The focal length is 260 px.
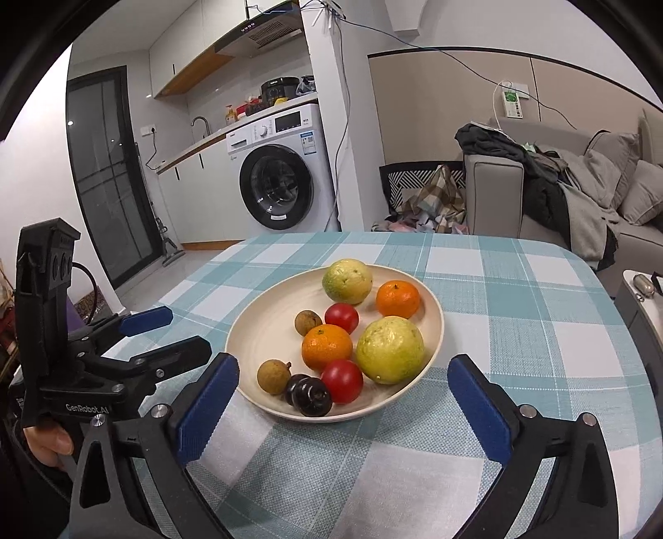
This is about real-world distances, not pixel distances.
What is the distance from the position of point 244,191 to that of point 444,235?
124.9cm

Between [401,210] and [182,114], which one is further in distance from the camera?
[182,114]

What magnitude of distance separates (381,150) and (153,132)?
6.875 feet

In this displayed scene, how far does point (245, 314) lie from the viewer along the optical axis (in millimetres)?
253

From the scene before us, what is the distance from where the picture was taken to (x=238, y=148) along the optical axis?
1184mm

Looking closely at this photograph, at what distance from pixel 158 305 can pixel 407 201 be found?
1496mm

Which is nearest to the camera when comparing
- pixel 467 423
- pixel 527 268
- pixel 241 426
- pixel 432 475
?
pixel 432 475

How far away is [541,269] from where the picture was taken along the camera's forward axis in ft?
0.877

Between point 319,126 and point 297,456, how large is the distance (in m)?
1.246

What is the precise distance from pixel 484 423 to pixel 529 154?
108.6 cm

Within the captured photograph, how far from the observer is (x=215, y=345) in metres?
0.254

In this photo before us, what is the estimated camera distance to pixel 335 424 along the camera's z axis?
16.2cm

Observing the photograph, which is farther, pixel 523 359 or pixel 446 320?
pixel 446 320

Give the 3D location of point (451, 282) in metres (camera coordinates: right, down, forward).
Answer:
(0.128, -0.005, 0.283)

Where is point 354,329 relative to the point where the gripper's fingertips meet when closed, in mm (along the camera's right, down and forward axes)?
(8, 2, 98)

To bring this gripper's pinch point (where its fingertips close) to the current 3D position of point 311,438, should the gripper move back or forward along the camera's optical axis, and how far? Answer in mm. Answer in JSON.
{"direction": "forward", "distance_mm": 26}

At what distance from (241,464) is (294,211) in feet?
4.067

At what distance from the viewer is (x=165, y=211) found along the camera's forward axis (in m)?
1.909

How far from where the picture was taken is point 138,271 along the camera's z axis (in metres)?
1.765

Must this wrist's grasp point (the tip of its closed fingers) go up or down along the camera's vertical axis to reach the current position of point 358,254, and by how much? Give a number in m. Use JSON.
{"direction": "up", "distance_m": 0.086}

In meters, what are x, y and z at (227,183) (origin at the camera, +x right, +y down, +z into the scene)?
(-0.777, -0.690, 1.474)

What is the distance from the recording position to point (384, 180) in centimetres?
148.9

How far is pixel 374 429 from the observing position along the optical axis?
0.507 ft

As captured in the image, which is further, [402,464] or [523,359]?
[523,359]

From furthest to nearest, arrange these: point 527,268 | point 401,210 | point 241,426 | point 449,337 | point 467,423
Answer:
1. point 401,210
2. point 527,268
3. point 449,337
4. point 241,426
5. point 467,423

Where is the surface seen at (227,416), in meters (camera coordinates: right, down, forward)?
(-0.096, 0.107, 0.175)

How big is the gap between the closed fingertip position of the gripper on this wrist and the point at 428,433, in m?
0.084
